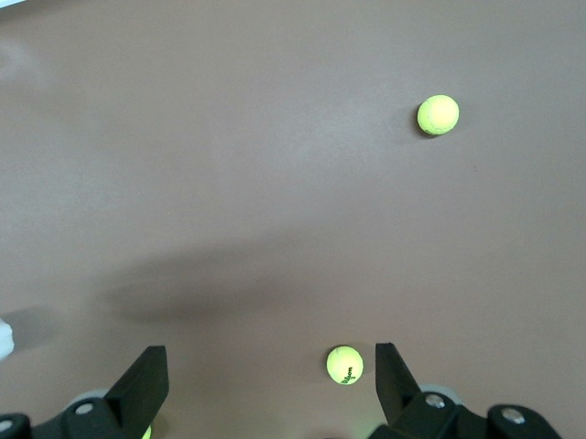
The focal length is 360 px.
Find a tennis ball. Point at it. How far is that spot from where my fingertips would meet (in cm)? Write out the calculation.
Where the fingertips would meet: at (271, 349), depth ≈ 16.4 cm
Tennis ball: at (438, 113), depth ≈ 58.2 cm
Forward = object depth - fingertip depth = 58.2 - 16.4 = 41.8 cm
Right of the fingertips ≈ 24.7 cm
Down from the fingertips ≈ -23.7 cm
Straight-line distance = √(forward² + right² + down²) = √(41.8² + 24.7² + (-23.7)²) = 54.0 cm
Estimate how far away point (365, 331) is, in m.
0.69
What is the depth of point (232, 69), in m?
0.63
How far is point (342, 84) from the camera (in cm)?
62.9
